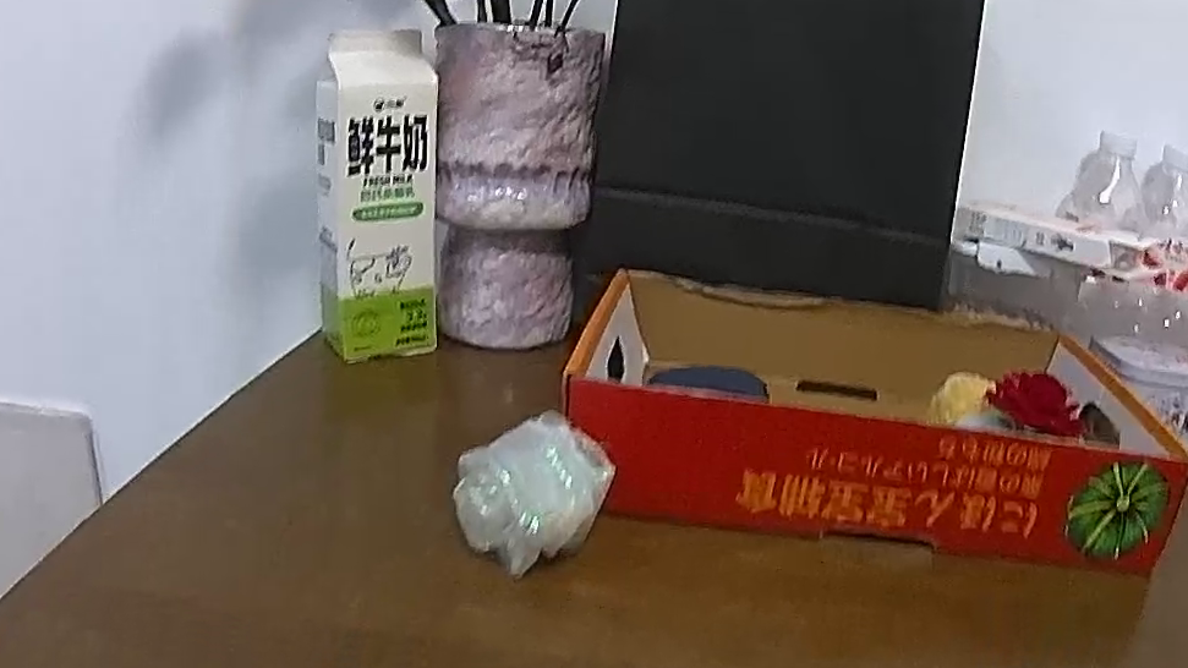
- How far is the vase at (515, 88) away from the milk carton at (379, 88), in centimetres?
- about 9 cm
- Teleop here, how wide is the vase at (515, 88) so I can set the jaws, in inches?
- about 4 in
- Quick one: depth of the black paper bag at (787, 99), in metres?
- about 0.58 m
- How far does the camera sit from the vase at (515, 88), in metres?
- about 0.57 m
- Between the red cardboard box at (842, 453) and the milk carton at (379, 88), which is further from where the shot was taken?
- the milk carton
